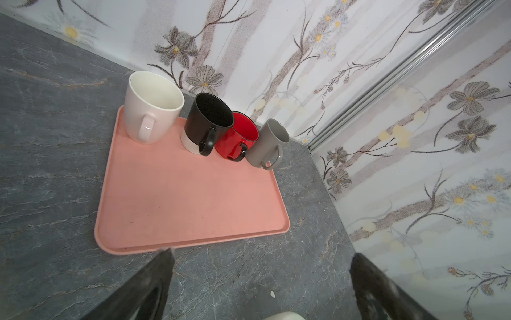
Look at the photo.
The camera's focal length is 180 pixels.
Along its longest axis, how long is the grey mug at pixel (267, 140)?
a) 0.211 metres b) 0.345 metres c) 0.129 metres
c)
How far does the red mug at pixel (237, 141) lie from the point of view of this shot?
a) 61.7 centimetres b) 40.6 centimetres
b)
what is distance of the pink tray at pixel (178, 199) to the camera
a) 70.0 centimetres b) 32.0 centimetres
b)
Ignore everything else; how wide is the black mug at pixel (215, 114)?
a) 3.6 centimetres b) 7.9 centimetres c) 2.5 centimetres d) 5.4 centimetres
b)
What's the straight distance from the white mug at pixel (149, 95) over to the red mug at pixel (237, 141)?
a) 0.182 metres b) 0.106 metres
a)
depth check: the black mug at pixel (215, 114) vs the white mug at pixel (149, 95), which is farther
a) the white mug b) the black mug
b)
